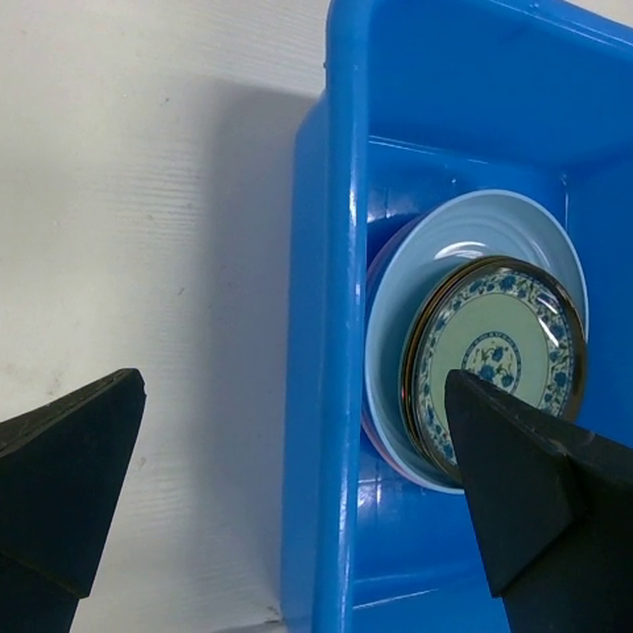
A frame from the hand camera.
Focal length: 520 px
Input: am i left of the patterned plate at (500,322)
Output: Yes.
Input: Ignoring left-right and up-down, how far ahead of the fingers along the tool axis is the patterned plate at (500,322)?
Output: The patterned plate at (500,322): 13.8 cm.
